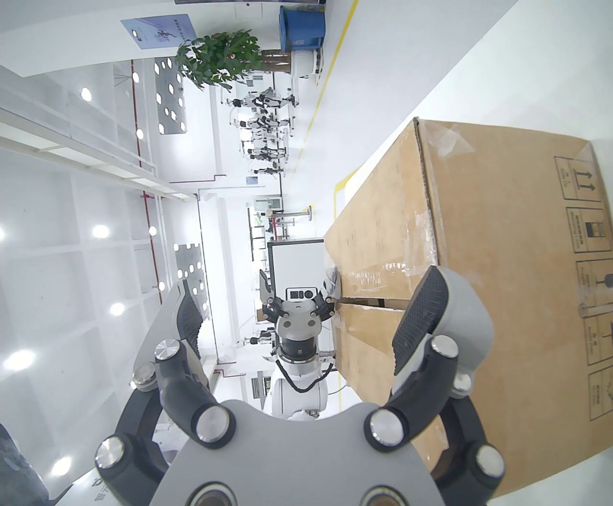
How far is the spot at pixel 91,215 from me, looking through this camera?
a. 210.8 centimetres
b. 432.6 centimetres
b
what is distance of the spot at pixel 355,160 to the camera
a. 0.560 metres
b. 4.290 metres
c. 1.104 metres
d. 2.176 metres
d
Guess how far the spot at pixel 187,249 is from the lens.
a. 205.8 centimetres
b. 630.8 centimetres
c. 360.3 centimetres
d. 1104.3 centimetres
b
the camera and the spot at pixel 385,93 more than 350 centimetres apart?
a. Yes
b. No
b
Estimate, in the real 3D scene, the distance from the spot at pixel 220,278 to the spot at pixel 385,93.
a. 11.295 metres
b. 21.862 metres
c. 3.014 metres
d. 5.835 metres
d
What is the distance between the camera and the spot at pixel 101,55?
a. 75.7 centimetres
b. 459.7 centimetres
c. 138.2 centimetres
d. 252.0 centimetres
d
